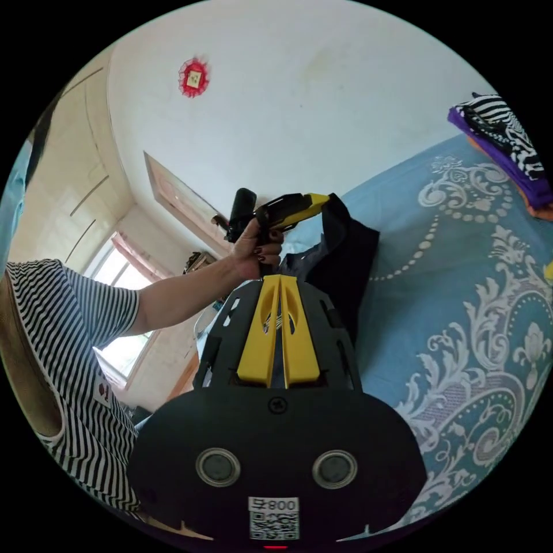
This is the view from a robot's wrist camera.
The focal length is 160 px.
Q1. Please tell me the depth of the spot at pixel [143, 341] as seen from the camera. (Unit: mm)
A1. 3030 millimetres

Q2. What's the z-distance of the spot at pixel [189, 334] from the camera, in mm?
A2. 3379 millimetres

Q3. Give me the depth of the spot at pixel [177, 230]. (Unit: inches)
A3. 109.7 inches

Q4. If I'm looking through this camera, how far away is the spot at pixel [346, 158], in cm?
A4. 57.7 centimetres

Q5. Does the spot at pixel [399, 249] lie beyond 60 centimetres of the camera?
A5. no

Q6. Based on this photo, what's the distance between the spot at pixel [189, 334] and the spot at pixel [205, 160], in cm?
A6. 357.8 centimetres

